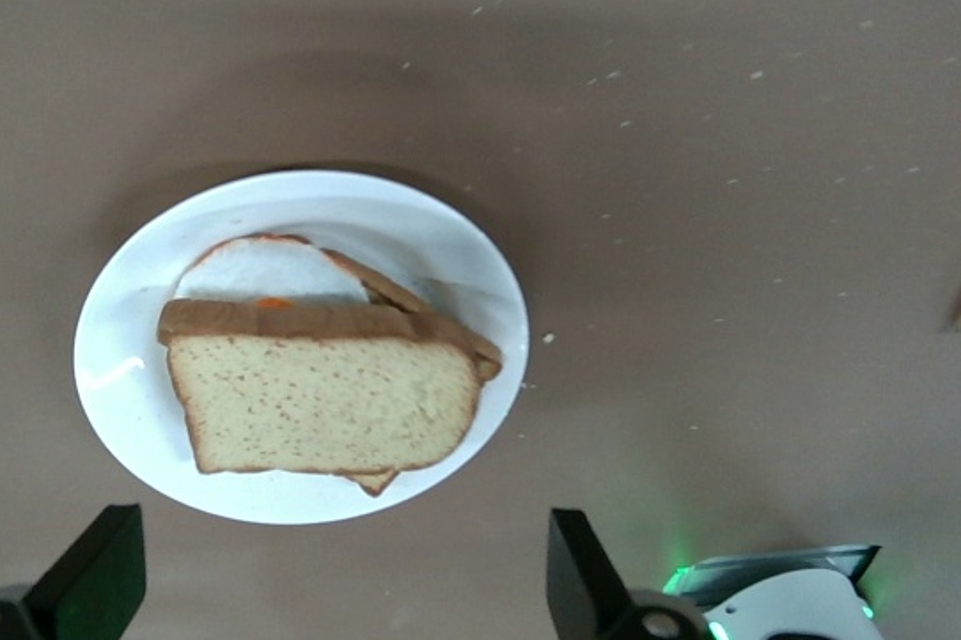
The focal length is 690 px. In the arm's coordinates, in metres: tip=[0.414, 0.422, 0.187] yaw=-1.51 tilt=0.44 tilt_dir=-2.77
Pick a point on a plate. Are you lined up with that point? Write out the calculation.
Plate: at (387, 224)
Where the gripper would land: (313, 215)
Offset right in the image ≈ 0.034 m
Offset up in the image ≈ -0.007 m
Image right, in the arm's axes = (cos(yaw), sin(yaw)) = (cos(-1.51), sin(-1.51)) = (0.061, -0.998)
Image up, in the arm's axes = (-sin(yaw), cos(yaw)) = (0.998, 0.061)
Move = offset right · image right + offset up · image up = 0.034 · (0.061, -0.998) + (-0.007) · (0.998, 0.061) = (-0.005, -0.034) m
Target = tip + move = (0.414, 0.422) + (-0.005, -0.034) = (0.409, 0.388) m
Distance to move = √((-0.005)² + (-0.034)²) = 0.034 m
Lined up (within 0.02 m)? 0.034 ≥ 0.02, so no
